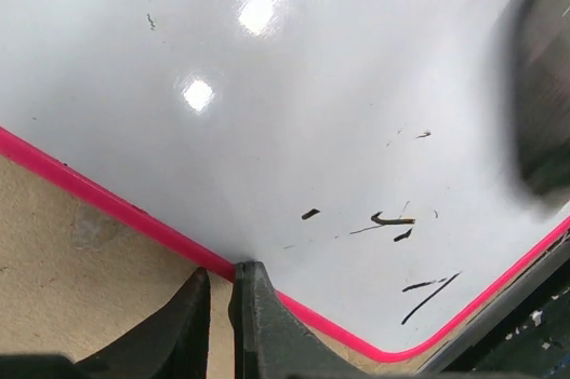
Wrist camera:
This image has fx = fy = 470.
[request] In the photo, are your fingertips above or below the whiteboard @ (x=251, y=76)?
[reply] below
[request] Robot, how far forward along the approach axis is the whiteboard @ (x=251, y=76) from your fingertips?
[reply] 1.8 centimeters
